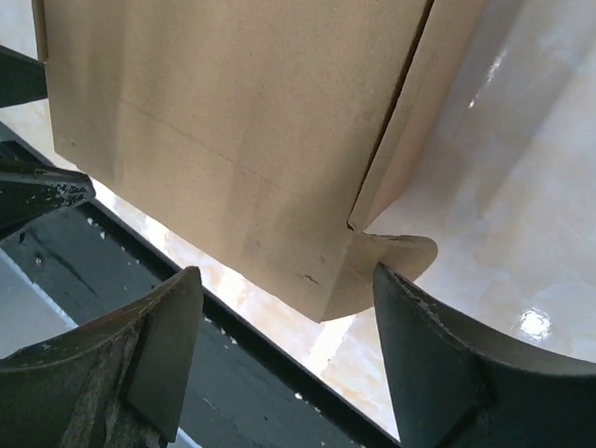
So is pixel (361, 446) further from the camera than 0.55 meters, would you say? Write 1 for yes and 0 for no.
0
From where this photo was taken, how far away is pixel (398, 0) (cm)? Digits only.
10.4
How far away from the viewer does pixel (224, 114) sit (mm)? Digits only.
145
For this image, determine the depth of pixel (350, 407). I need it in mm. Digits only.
233
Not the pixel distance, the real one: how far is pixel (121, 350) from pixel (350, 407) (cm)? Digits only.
18.7
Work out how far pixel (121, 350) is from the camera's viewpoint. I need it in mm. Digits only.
78
